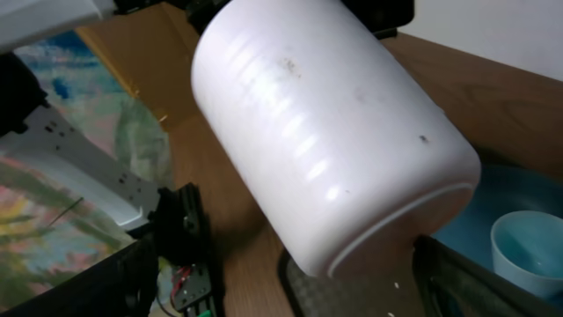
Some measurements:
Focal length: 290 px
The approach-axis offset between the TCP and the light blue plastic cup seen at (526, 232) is 18.5 centimetres.
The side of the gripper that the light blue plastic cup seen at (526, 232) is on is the right.
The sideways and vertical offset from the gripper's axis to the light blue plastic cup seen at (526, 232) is 27.8 centimetres to the right and 13.8 centimetres down.
